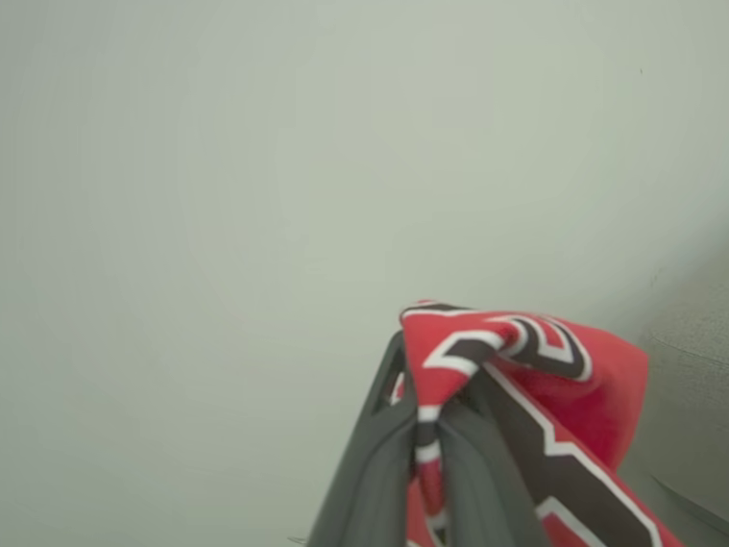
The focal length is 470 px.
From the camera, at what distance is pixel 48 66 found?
1.790 feet

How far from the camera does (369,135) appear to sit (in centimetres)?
66.5

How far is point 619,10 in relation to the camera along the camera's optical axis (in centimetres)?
75.2

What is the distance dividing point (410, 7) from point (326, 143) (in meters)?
0.222

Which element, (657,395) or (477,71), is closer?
(657,395)

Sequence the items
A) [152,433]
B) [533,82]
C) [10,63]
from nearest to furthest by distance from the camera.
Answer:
1. [10,63]
2. [152,433]
3. [533,82]

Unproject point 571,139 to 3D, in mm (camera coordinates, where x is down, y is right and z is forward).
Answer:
(-229, 352, 766)

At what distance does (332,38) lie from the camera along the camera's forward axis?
631mm

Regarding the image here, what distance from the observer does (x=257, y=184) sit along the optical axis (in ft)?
2.073

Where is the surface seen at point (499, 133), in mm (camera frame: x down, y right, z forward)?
(-221, 213, 724)

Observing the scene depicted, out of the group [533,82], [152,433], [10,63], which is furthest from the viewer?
[533,82]

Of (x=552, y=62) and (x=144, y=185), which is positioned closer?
(x=144, y=185)

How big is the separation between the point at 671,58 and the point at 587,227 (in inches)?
14.05

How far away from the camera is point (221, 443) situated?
66.4cm

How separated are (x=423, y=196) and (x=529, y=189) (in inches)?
7.67

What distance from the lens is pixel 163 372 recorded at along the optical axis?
0.630 m

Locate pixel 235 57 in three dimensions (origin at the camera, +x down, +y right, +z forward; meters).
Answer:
(-0.259, -0.151, 0.601)

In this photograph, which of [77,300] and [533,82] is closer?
[77,300]

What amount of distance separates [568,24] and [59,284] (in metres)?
0.804

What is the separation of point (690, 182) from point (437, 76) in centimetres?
59.9

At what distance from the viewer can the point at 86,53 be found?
554 mm

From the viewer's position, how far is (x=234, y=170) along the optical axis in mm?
621

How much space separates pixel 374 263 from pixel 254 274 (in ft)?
0.551
